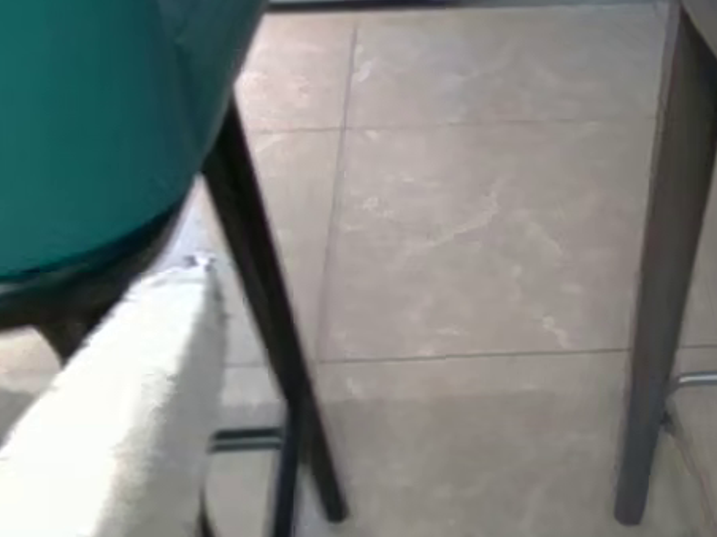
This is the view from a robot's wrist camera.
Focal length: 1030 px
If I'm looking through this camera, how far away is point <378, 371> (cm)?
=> About 119.0cm.
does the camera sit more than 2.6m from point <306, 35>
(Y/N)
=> N.
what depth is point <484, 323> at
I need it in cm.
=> About 124.5cm.
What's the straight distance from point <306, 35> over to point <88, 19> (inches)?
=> About 66.4in.
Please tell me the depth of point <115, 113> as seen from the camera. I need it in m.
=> About 0.400m.
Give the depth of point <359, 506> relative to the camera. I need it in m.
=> About 1.019m.
